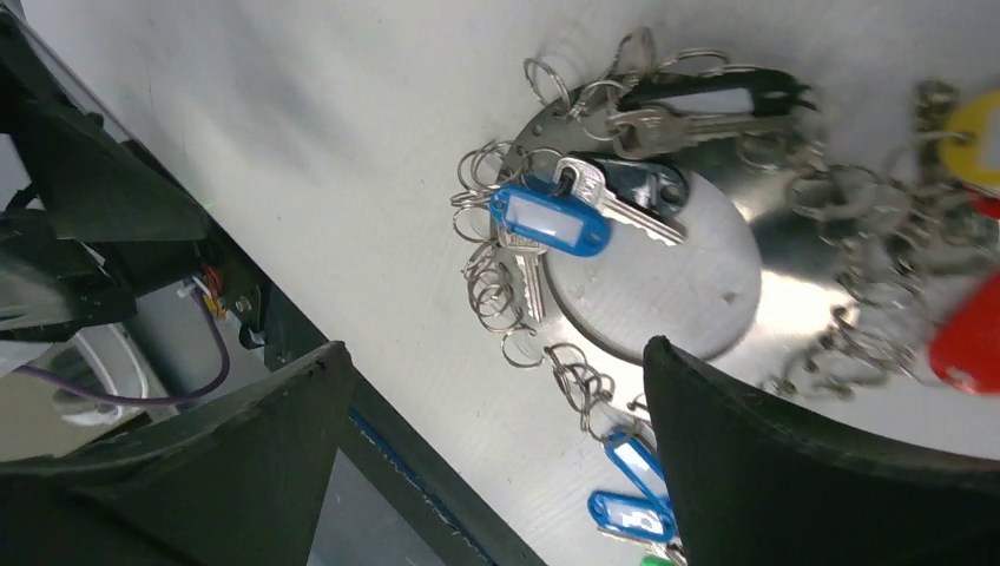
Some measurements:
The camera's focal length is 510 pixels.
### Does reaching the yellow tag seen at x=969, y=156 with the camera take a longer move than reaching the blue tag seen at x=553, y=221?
no

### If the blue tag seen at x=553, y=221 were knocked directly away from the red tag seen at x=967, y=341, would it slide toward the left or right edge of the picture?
left

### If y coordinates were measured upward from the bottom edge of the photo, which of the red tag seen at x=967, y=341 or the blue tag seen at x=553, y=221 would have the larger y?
the blue tag

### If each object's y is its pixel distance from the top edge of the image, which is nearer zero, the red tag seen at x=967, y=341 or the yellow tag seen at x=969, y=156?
the yellow tag

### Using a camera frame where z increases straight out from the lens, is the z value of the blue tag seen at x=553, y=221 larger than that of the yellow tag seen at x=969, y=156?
yes

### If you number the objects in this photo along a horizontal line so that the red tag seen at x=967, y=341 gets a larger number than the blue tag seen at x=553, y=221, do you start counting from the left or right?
left

